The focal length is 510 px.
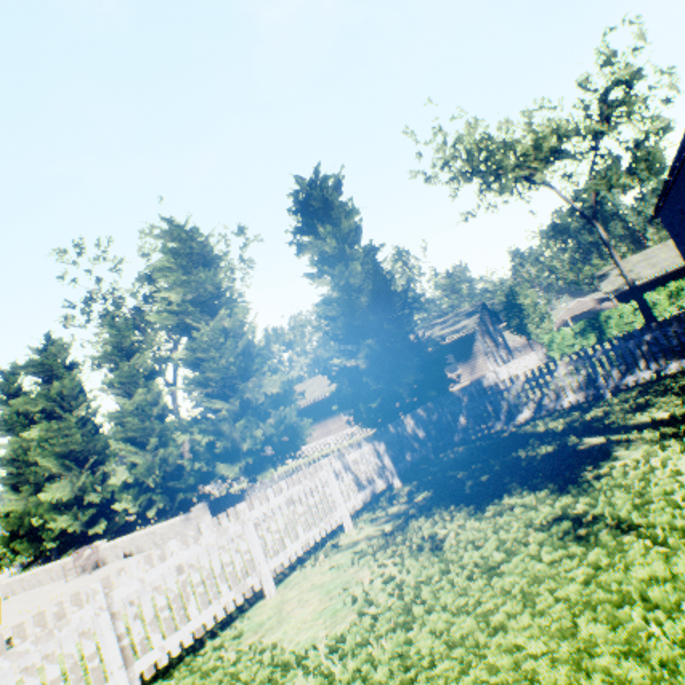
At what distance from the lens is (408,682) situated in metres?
4.16

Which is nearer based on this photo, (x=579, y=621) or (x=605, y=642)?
(x=605, y=642)

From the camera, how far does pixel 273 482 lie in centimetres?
2029

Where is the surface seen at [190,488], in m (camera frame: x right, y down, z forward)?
(-7.30, 6.88, 24.69)

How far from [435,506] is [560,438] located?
10.7 ft

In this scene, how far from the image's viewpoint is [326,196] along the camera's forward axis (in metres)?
20.8

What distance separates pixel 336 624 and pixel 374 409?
44.4 feet

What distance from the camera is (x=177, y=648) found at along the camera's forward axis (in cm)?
649

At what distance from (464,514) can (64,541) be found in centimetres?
2478

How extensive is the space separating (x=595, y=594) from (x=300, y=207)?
18.4m

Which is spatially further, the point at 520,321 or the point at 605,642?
the point at 520,321

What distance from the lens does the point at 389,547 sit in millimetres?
8034

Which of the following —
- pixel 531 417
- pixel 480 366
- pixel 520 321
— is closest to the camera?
pixel 531 417

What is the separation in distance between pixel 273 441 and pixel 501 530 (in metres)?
16.9

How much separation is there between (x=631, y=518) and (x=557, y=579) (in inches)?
53.3

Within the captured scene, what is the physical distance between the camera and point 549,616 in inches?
166

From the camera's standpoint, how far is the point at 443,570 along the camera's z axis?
6.12 metres

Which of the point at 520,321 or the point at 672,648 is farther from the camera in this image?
the point at 520,321

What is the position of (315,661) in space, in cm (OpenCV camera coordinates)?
(-27, 303, 510)

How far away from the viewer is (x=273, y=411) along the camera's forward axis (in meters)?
22.6

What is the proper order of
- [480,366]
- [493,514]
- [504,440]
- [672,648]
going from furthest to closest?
1. [480,366]
2. [504,440]
3. [493,514]
4. [672,648]

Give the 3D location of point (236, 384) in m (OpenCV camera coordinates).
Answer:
(-4.74, 1.80, 22.80)

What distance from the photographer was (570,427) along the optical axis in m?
11.3
